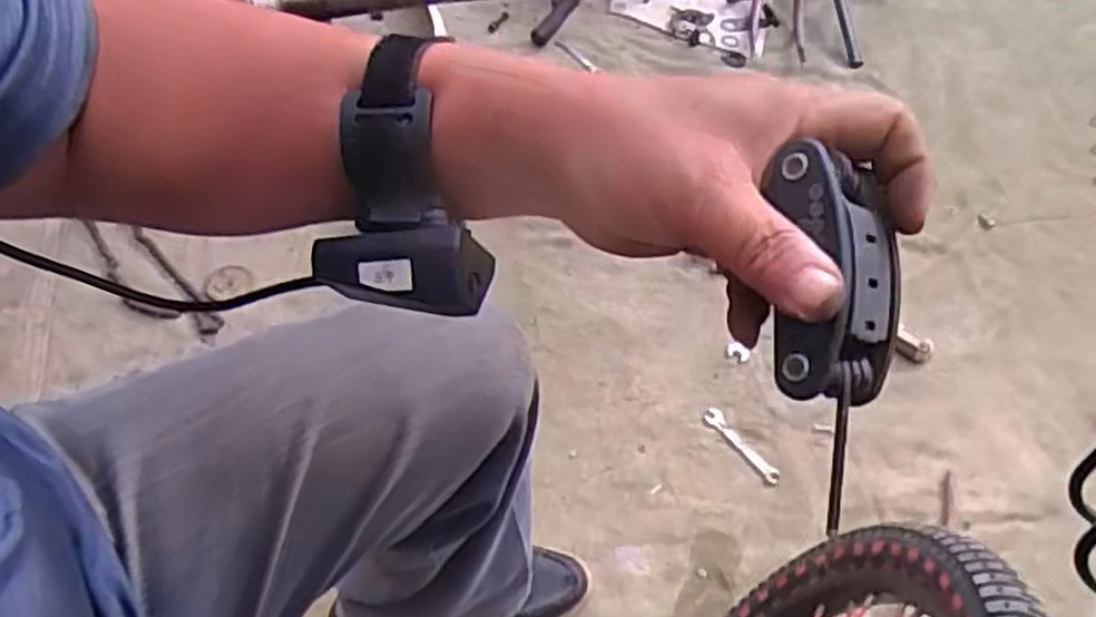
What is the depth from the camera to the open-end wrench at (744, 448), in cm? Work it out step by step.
Edges: (705, 410), (778, 483)
Real size across the line of sight ~ 13.0 cm
Size in pixels = sqrt((778 - 705)**2 + (483 - 410)**2) = 103 px
Focal length ~ 880 px
Distance = focal length * real size / size in pixels = 880 * 13.0 / 103 = 111.1 cm
